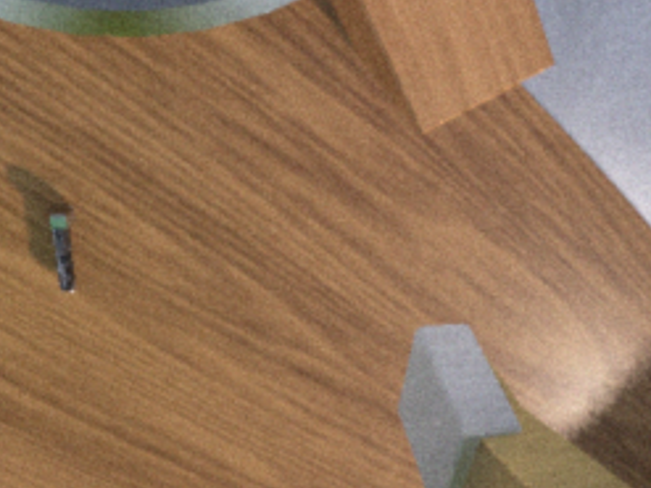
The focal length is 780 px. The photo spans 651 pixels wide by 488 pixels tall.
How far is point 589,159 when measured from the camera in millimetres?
242

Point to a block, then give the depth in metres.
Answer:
[444,9], 0.148 metres

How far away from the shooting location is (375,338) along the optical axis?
10.34 inches

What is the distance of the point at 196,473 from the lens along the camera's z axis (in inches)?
11.12

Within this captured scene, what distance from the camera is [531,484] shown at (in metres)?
0.088

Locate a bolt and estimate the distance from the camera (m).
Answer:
[61,238], 0.211 m

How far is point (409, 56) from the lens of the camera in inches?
5.99
